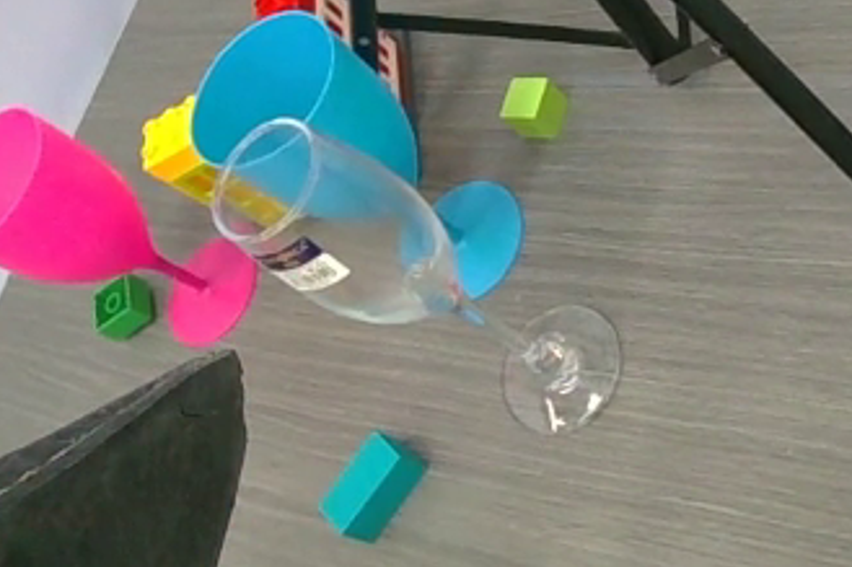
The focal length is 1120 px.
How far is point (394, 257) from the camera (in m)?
0.417
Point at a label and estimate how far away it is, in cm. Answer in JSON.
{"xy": [304, 265], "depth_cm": 39.6}
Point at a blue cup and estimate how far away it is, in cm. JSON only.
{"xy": [288, 71], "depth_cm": 53.6}
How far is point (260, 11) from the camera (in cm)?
62.6
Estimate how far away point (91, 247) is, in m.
0.610
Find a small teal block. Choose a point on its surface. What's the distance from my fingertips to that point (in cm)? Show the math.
Where the fingertips would meet: pixel (549, 389), depth ≈ 14.9 cm
Small teal block: pixel (379, 477), depth ≈ 55.9 cm
Ahead = object depth - fingertip depth = 55.9 - 14.9 = 41.0 cm
Right of the fingertips ≈ -9.4 cm
Down from the fingertips ≈ 9.0 cm
Total distance = √(ahead² + right² + down²) = √(41.0² + (-9.4)² + 9.0²) = 43.0 cm
